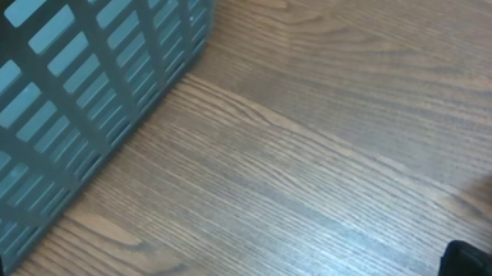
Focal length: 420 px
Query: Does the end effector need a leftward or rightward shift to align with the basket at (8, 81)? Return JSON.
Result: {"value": "left"}
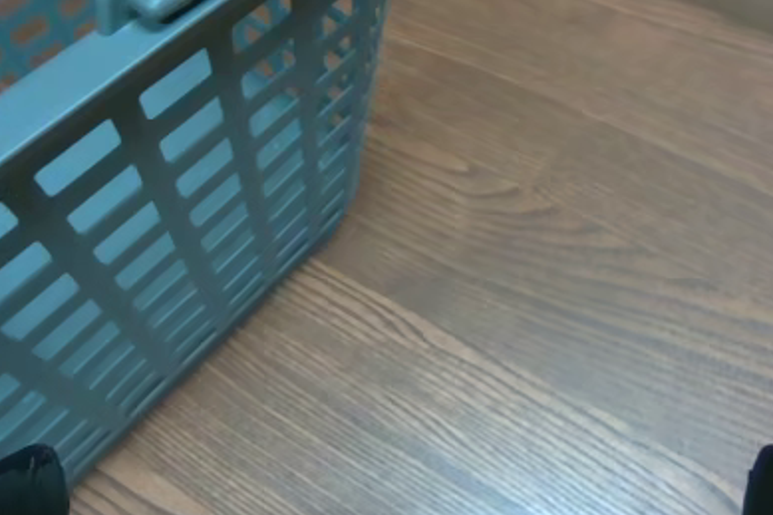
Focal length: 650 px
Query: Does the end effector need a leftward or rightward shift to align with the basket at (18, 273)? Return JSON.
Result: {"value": "left"}
